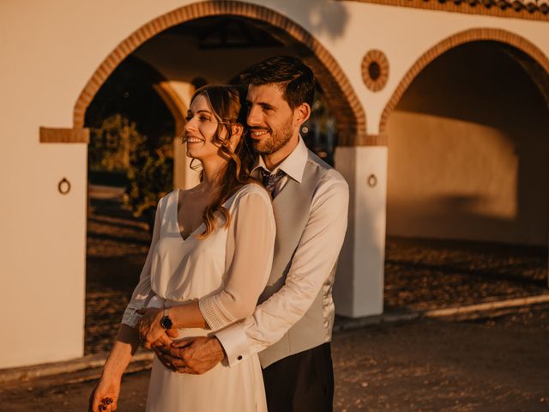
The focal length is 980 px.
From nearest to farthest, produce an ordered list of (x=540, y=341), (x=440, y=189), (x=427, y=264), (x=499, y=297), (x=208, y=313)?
(x=208, y=313)
(x=540, y=341)
(x=499, y=297)
(x=427, y=264)
(x=440, y=189)

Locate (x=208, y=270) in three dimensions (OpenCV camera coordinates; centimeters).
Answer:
(-21, 21, 316)

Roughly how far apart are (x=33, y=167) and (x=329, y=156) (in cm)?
2539

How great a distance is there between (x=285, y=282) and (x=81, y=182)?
202 inches

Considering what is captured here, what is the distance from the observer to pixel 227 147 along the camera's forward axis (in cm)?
331

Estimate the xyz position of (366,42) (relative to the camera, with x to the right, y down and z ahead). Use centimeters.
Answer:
(95, -168, 1006)

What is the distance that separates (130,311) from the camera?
3.44 metres

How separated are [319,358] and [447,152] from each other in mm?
14038

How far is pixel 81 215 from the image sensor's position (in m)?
8.09

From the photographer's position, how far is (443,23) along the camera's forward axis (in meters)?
10.6

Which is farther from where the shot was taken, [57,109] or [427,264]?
[427,264]

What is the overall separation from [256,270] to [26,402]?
14.5 feet

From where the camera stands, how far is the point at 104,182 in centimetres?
3303

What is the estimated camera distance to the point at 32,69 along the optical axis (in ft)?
25.3

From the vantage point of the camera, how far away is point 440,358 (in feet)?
28.5

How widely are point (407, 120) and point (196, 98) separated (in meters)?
14.6

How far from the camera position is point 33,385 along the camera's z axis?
24.5 feet

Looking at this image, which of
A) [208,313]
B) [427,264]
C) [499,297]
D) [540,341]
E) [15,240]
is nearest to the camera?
[208,313]

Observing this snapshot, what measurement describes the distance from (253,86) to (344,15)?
6763mm

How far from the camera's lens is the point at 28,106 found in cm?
771

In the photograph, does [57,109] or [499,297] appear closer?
[57,109]

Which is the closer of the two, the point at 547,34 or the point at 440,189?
the point at 547,34

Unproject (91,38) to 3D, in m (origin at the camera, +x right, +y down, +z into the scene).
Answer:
(-1.50, -1.38, 8.04)
